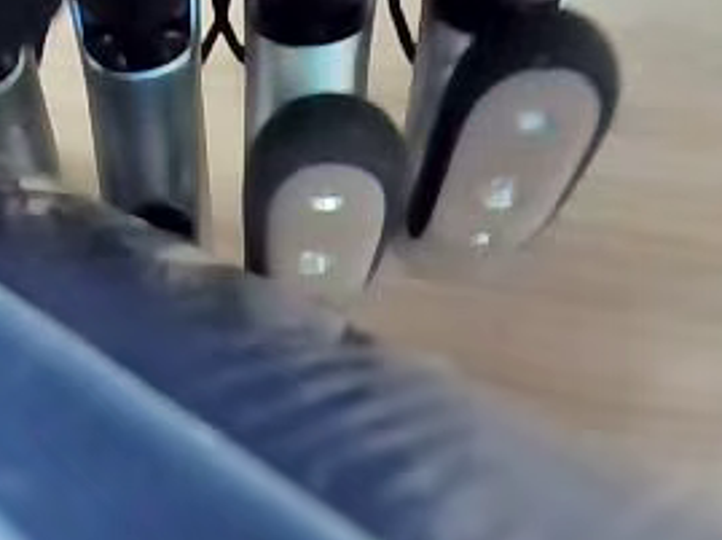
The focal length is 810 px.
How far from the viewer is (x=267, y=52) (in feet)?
0.334

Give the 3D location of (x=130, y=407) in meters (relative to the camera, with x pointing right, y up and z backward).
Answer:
(-0.020, -0.012, -0.069)

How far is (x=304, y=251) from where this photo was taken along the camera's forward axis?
0.316 ft

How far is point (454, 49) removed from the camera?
0.100 meters

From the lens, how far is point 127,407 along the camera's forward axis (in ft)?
0.226

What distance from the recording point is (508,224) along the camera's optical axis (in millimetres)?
110

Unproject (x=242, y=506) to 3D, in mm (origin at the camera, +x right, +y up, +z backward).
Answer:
(-9, -18, -59)

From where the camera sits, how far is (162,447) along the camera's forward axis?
6.4 centimetres

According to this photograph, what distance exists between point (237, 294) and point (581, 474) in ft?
0.138

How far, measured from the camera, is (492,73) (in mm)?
94

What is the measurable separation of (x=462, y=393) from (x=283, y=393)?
2.3 cm

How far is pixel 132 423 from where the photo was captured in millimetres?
67

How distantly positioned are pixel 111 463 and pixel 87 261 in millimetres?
41

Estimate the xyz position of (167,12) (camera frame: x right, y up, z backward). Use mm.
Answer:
(-22, 29, -97)

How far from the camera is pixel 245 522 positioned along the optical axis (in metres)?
0.058
